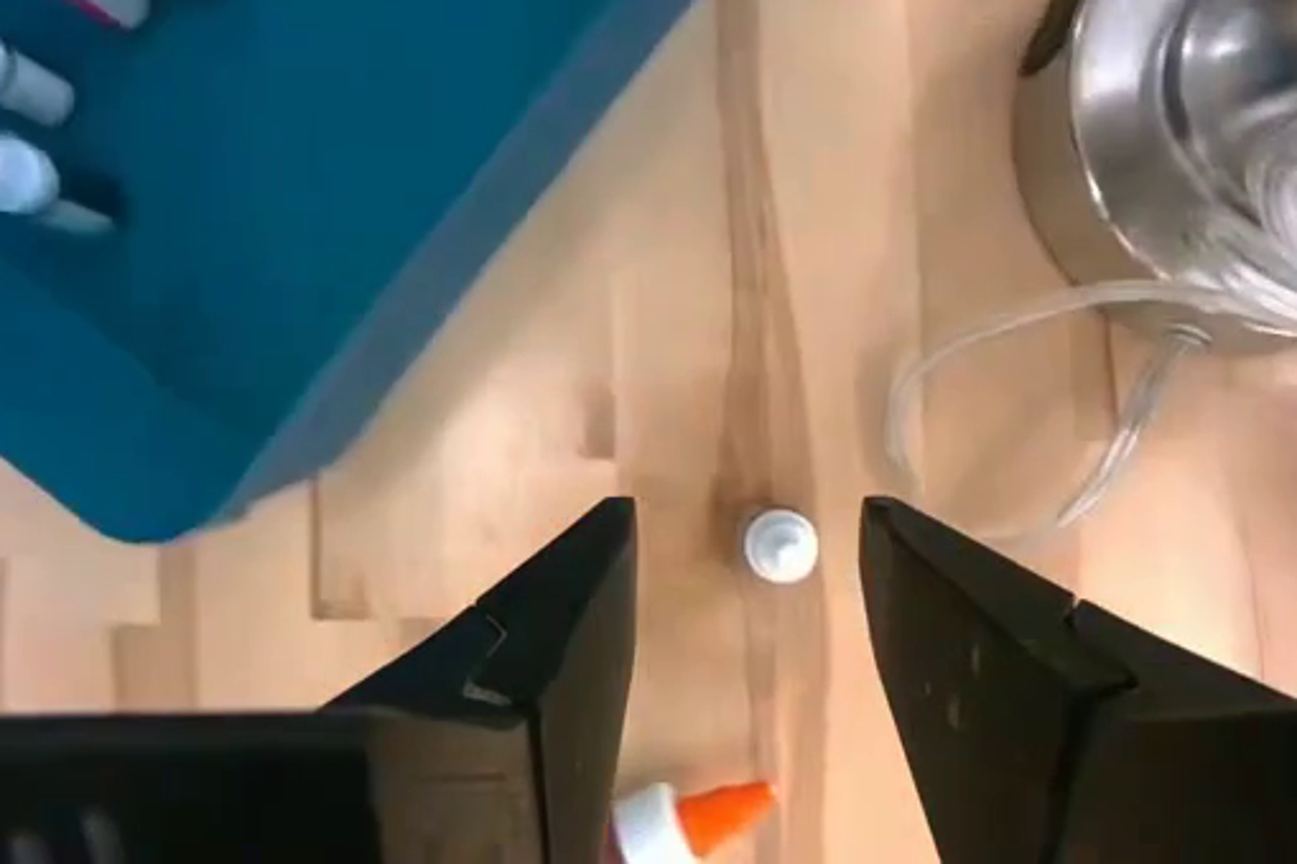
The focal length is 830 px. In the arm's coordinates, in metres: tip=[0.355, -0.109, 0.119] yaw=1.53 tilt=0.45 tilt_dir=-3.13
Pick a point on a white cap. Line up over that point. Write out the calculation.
White cap: pixel (778, 544)
Going straight down, the gripper lands at: (734, 508)
Offset right in the image ~ 0.009 m
Offset up in the image ~ -0.007 m
Image right, in the arm's axes = (cos(yaw), sin(yaw)) = (cos(1.53), sin(1.53)) = (0.041, 0.999)
Image up, in the arm's axes = (-sin(yaw), cos(yaw)) = (-0.999, 0.041)
Move = offset right * image right + offset up * image up = 0.009 * (0.041, 0.999) + (-0.007) * (-0.999, 0.041) = (0.007, 0.009) m
New position = tip + move = (0.355, -0.109) + (0.007, 0.009) = (0.362, -0.100) m
Distance to move = sqrt(0.007**2 + 0.009**2) = 0.011 m
Lined up to begin with (within 0.02 m)? 0.011 < 0.02, so yes
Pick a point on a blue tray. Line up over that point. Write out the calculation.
Blue tray: pixel (337, 115)
Going straight down, the gripper lands at: (734, 508)
Offset right in the image ~ -0.115 m
Offset up in the image ~ 0.112 m
Image right, in the arm's axes = (cos(yaw), sin(yaw)) = (cos(1.53), sin(1.53)) = (0.041, 0.999)
Image up, in the arm's axes = (-sin(yaw), cos(yaw)) = (-0.999, 0.041)
Move = offset right * image right + offset up * image up = -0.115 * (0.041, 0.999) + 0.112 * (-0.999, 0.041) = (-0.117, -0.110) m
New position = tip + move = (0.355, -0.109) + (-0.117, -0.110) = (0.238, -0.219) m
Distance to move = sqrt((-0.117)**2 + (-0.110)**2) = 0.161 m
Lined up to begin with (within 0.02 m)? 0.161 >= 0.02, so no
